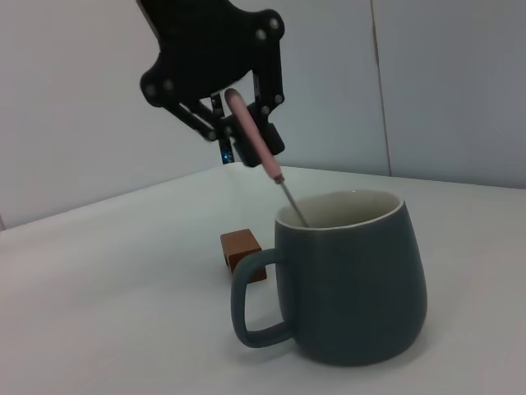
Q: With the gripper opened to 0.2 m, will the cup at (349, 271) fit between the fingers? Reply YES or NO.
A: YES
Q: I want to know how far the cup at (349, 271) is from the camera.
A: 0.272 m
